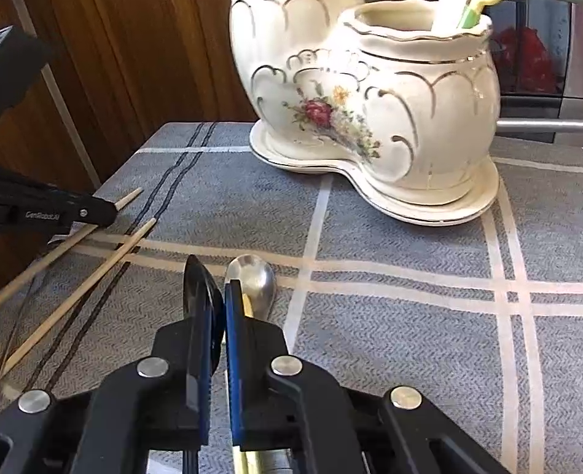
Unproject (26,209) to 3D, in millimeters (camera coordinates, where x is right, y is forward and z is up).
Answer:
(-127, 150, 11)

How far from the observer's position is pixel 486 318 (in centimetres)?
17.5

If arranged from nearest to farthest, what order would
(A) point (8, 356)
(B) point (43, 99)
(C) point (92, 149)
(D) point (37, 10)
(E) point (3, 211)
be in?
(E) point (3, 211), (A) point (8, 356), (D) point (37, 10), (B) point (43, 99), (C) point (92, 149)

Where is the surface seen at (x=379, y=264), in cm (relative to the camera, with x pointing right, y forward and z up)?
(5.0, 20.7, -1.5)

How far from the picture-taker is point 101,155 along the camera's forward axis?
2.026 ft

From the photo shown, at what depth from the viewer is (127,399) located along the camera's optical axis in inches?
2.62

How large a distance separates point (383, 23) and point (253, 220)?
14.8 centimetres

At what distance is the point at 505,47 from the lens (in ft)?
4.174

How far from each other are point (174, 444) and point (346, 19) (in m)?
0.195

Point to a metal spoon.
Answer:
(254, 282)

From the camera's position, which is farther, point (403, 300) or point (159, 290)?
point (159, 290)

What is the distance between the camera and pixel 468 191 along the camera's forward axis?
0.685 ft

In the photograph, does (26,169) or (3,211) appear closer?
(3,211)

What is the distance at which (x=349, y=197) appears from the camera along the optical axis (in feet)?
0.821

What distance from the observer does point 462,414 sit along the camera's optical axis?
14.3cm

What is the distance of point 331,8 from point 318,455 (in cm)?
20.2

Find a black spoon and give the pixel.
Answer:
(198,291)

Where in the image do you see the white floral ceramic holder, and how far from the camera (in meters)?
(367, 94), 0.173 meters

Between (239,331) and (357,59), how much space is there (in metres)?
0.143

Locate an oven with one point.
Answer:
[558, 2]

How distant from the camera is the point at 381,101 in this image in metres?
0.169

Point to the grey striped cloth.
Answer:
(558, 353)
